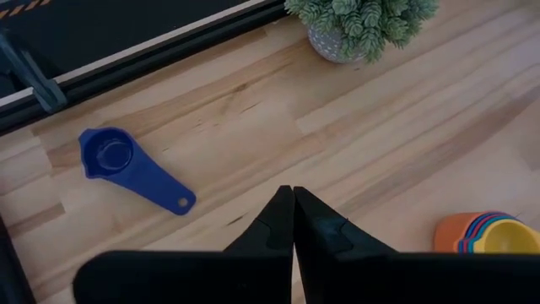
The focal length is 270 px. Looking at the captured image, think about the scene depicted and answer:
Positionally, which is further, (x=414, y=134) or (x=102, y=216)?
(x=414, y=134)

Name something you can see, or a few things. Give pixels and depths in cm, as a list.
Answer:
- dark blue cup [119,160]: 29.9 cm

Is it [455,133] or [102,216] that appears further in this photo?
[455,133]

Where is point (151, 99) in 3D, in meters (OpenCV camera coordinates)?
(-0.143, -0.066, 0.323)

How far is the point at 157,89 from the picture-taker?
1.069 ft

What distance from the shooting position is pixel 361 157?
13.23 inches

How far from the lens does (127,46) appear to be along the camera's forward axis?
0.32 m

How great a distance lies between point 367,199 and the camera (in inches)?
12.84

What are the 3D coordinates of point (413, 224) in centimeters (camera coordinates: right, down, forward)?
(17.0, 8.3, 32.6)

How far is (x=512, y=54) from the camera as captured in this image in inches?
15.42

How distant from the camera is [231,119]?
328 mm

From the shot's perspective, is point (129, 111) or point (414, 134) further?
point (414, 134)

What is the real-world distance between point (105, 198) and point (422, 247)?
367mm

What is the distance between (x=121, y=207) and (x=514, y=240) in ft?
1.37

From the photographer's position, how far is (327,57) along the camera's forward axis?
0.34m

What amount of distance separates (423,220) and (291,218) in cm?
31.3

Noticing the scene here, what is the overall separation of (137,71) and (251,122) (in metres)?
0.15

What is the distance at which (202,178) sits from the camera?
31.1 centimetres
